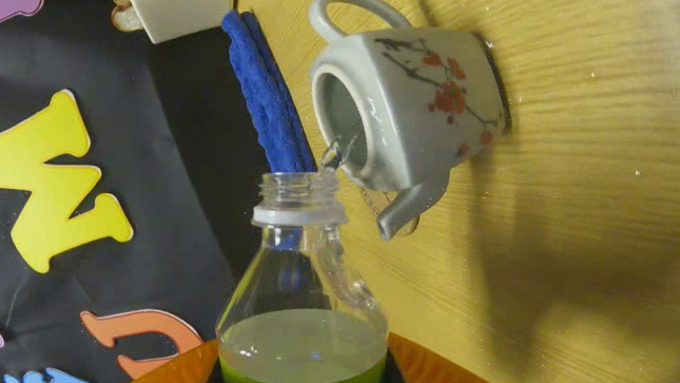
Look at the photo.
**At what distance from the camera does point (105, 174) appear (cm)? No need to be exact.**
50 centimeters

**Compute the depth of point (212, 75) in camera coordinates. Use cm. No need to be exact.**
53 centimeters

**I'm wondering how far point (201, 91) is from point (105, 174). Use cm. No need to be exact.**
24 centimeters

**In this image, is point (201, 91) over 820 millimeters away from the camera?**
no

